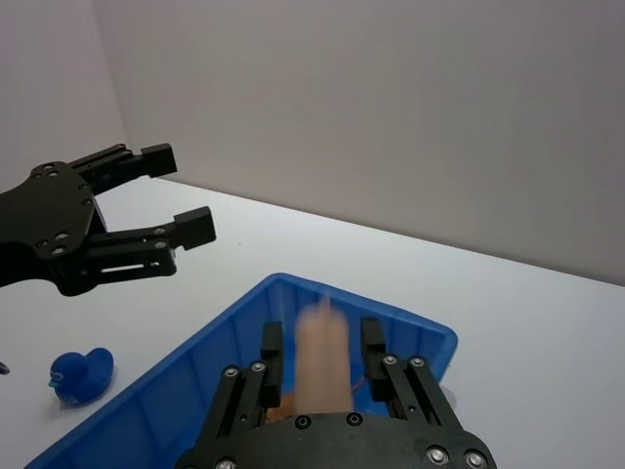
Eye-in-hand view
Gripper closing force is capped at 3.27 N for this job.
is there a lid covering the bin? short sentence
No, the bin is open at the top.
Work out how far the spot at [322, 375] is from the camera's viewpoint. I need it in inches.
Around 5.7 in.
More than 3 in between the camera and pixel [229, 452]? Answer yes or no.
Yes.
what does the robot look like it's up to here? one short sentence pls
It seems to be moving items into or out of an open container with its gripper.
Please tell me the depth of the table at [508, 323] as seen from the camera. I need it in inches.
Around 15.5 in.
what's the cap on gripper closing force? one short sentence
The gripper closing force is capped at 3.27 N.
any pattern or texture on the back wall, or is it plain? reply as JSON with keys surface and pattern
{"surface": "back wall", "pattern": "plain"}
Estimate the distance from the camera to the blue doll at [83, 375]. I need it in inches.
Around 13.0 in.
